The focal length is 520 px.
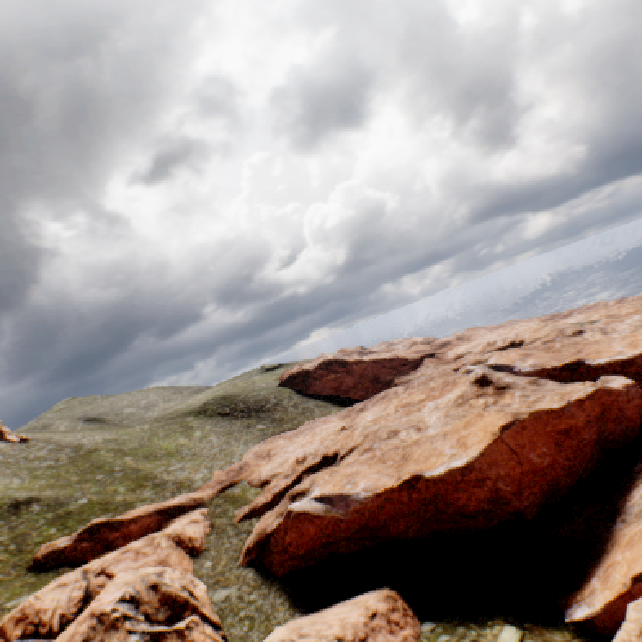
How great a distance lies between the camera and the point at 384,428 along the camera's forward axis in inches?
2342

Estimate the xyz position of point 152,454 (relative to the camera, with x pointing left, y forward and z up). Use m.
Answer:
(24.61, 76.37, -19.17)

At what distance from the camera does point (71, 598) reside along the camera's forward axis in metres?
44.1

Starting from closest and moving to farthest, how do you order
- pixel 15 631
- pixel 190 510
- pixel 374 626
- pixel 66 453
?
pixel 374 626 < pixel 15 631 < pixel 190 510 < pixel 66 453

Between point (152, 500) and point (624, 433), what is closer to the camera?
point (624, 433)

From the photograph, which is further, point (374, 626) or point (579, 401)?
point (579, 401)

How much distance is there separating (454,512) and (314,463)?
55.1 feet

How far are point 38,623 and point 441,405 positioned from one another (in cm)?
4724

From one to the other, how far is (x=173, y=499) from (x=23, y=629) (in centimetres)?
1964

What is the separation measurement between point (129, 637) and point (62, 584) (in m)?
13.4

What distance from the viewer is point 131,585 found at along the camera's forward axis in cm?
3955

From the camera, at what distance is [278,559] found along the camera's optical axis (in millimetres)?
47965

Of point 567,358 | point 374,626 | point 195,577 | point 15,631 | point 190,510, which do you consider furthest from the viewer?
point 567,358

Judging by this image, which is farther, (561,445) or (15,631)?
(561,445)

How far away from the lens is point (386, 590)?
41.2 metres

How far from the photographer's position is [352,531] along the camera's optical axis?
47.4m

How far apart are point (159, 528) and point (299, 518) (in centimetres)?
1891

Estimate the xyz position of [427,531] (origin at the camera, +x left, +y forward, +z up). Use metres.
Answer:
(-9.14, 49.06, -18.44)

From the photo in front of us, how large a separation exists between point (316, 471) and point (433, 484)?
1597cm

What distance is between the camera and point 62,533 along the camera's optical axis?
58.1 metres

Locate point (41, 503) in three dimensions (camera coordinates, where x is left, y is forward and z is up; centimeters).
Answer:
(3398, 6358, -2196)

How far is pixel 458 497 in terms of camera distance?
153ft

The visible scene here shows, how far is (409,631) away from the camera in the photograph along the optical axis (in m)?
38.8
